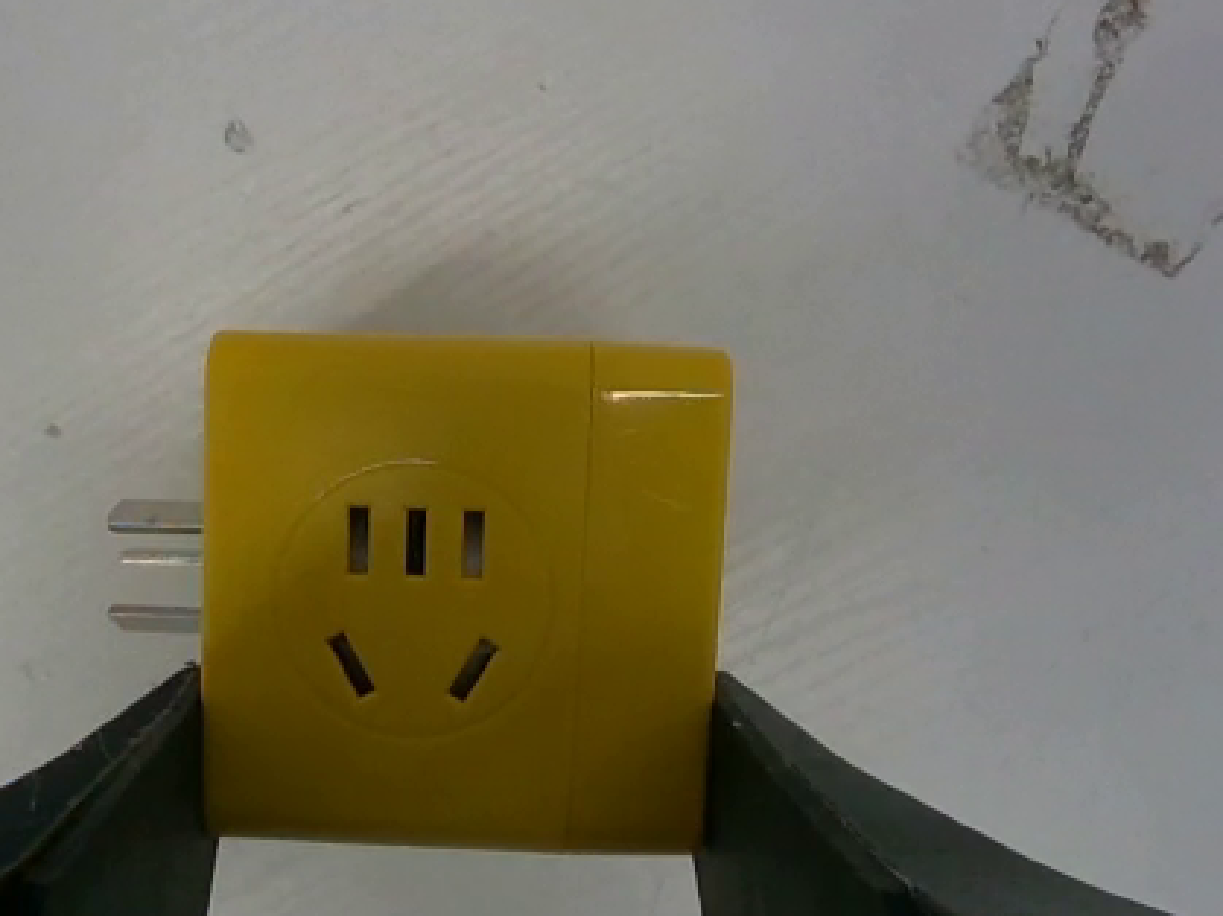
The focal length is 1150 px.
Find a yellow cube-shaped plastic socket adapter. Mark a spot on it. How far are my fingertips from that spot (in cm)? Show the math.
Where the fingertips would meet: pixel (456, 702), depth ≈ 14.9 cm
Yellow cube-shaped plastic socket adapter: pixel (465, 532), depth ≈ 12.2 cm
Forward = object depth - fingertip depth = 12.2 - 14.9 = -2.7 cm
Right of the fingertips ≈ 0.1 cm
Down from the fingertips ≈ -2.1 cm
Straight-line distance = sqrt(forward^2 + right^2 + down^2) = sqrt((-2.7)^2 + 0.1^2 + (-2.1)^2) = 3.4 cm
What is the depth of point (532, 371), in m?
0.120
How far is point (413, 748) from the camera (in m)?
0.124
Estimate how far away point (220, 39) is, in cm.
17.6
